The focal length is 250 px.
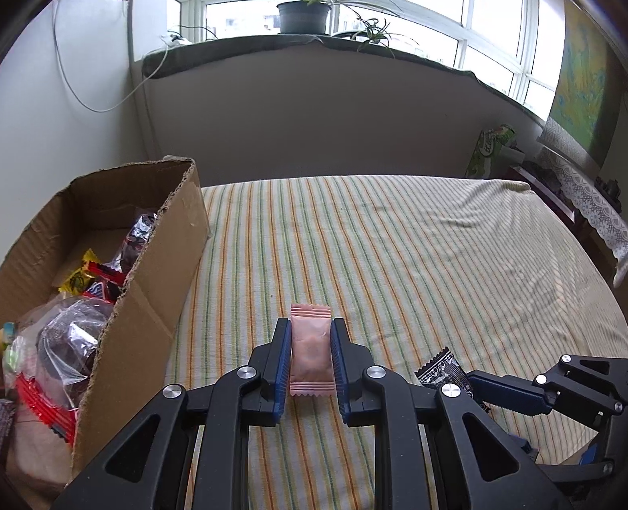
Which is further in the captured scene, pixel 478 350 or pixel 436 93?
pixel 436 93

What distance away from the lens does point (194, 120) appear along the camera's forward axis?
51.5cm

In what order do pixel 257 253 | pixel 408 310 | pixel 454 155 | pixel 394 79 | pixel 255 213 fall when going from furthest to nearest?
pixel 454 155
pixel 394 79
pixel 255 213
pixel 257 253
pixel 408 310

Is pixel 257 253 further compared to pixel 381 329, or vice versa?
pixel 257 253

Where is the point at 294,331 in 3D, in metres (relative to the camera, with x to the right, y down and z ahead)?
(-0.010, 0.039, 0.122)

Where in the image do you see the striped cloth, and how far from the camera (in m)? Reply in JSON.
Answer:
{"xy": [395, 252], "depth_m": 0.189}

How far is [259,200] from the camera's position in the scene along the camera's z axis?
0.219 meters

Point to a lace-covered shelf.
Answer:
[587,195]

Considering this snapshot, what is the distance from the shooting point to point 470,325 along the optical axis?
0.478 feet

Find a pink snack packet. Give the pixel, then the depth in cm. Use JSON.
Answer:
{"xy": [310, 350], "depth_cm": 11.6}

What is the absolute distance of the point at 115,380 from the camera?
6.1 centimetres

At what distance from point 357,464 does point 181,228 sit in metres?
0.159

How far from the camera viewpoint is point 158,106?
0.454 meters

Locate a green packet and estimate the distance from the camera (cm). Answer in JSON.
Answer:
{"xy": [488, 152], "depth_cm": 68.7}

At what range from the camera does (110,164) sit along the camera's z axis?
14.44 inches

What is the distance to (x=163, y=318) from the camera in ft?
0.361

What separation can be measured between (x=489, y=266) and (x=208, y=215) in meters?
0.261

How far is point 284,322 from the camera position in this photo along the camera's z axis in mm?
116

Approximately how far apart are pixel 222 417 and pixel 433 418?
0.066m

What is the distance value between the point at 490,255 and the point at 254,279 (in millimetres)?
217

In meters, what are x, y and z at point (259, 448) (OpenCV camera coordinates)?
(-0.026, 0.093, 0.090)

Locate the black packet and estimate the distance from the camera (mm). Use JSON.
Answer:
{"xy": [442, 368], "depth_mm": 113}

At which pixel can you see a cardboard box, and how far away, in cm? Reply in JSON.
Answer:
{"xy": [155, 284], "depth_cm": 10.0}
